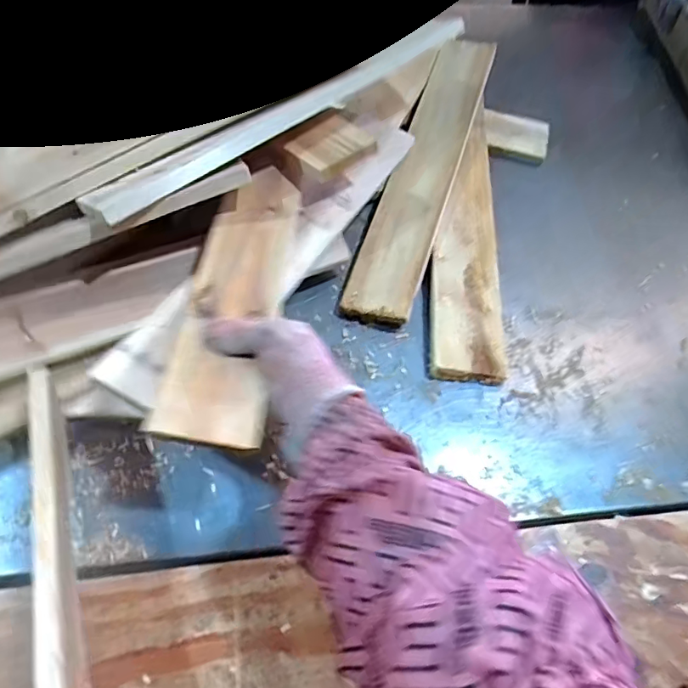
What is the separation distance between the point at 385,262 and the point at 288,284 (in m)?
0.149

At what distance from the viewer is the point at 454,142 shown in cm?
70.4

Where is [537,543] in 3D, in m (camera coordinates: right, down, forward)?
(0.172, 0.177, 0.476)

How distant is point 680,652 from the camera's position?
1.444 feet

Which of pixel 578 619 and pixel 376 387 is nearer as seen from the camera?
pixel 578 619

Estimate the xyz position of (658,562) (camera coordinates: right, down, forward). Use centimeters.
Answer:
(27.8, 19.3, 47.3)

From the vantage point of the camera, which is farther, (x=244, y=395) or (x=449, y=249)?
(x=449, y=249)

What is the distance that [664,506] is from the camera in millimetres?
534

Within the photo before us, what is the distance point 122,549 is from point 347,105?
2.004ft

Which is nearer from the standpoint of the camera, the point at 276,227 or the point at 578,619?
the point at 578,619

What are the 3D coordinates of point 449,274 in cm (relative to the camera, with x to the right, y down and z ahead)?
(12.3, -8.1, 62.5)

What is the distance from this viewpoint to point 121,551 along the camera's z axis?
46.5 cm

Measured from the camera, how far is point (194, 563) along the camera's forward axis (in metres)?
0.462

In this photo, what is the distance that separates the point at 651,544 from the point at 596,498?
6.2cm

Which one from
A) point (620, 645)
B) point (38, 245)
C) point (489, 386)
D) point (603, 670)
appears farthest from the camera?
point (489, 386)

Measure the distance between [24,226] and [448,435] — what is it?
45.2cm

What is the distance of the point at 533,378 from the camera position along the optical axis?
583mm

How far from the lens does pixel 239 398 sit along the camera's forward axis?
0.419m

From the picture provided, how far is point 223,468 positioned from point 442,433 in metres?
0.221

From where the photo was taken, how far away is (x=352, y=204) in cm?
60.5

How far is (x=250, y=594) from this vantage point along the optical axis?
1.460 feet

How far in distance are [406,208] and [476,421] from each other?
0.894 ft

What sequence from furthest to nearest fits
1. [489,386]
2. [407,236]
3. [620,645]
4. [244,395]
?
[407,236]
[489,386]
[244,395]
[620,645]
